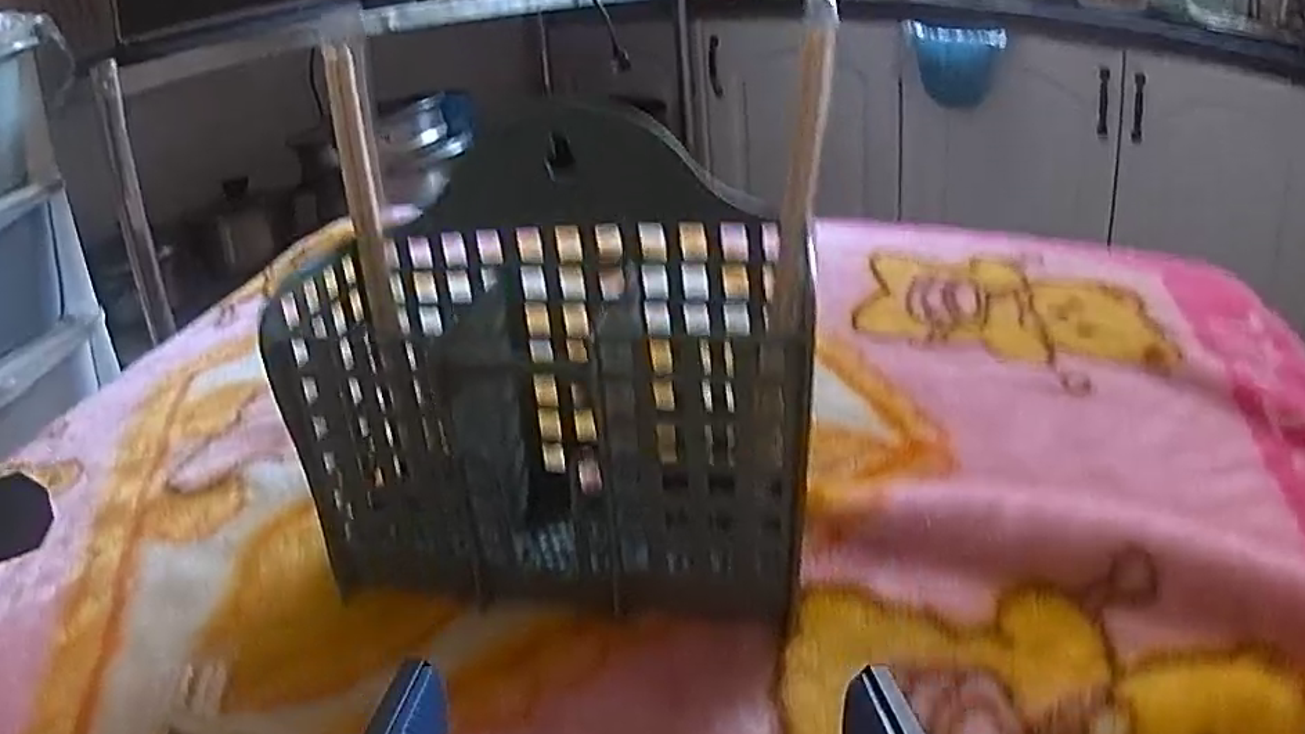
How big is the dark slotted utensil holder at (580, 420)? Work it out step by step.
Actual size ~ 17.3 cm
Opposite edges: (519, 596), (555, 103)
Size in the image = sqrt((555 - 519)**2 + (596 - 103)**2) = 494 px
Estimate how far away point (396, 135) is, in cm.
102.4
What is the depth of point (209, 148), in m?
1.137
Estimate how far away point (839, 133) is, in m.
1.491
